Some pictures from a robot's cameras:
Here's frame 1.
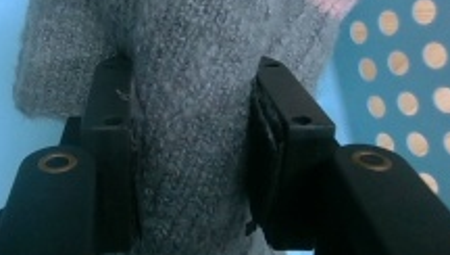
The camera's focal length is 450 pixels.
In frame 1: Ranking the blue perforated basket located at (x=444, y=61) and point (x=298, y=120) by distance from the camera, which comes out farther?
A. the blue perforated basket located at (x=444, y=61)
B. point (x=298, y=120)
A. the blue perforated basket located at (x=444, y=61)
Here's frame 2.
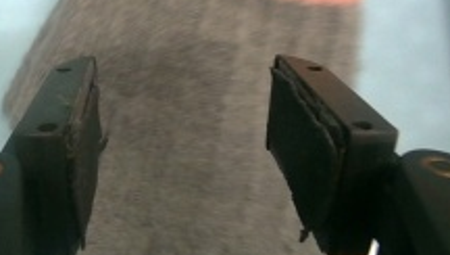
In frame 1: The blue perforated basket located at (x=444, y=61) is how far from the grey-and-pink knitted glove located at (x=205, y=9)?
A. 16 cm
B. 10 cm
B. 10 cm
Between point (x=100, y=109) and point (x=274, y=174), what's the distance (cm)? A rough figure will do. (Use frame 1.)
3 cm
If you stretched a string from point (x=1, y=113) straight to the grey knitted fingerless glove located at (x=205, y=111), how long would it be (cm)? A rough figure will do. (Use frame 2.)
7 cm
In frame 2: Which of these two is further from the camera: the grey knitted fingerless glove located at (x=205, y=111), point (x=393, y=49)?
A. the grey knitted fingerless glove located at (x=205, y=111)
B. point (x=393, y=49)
B. point (x=393, y=49)
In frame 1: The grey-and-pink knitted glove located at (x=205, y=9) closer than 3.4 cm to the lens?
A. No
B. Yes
A. No
